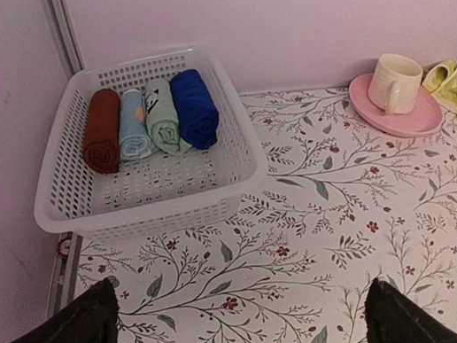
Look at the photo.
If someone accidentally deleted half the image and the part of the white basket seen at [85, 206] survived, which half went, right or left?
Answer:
right
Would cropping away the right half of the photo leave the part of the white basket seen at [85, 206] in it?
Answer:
yes
